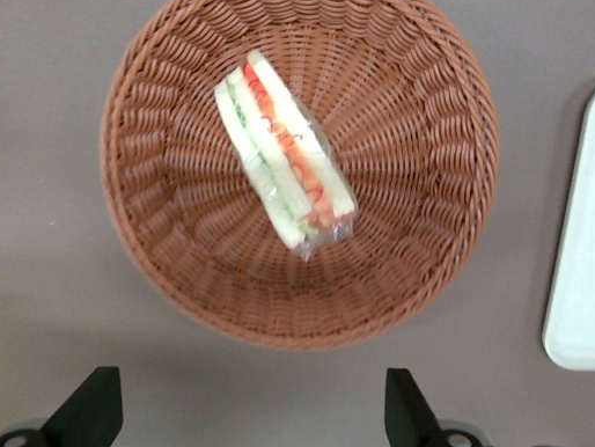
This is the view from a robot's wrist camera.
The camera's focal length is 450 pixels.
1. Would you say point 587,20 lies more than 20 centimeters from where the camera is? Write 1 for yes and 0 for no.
1
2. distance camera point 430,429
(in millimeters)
113 millimeters
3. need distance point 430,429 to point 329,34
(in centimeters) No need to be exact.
30 centimeters
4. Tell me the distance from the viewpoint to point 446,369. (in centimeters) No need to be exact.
44 centimeters
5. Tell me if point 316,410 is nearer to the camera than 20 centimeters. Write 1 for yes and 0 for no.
0
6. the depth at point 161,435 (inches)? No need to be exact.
19 inches
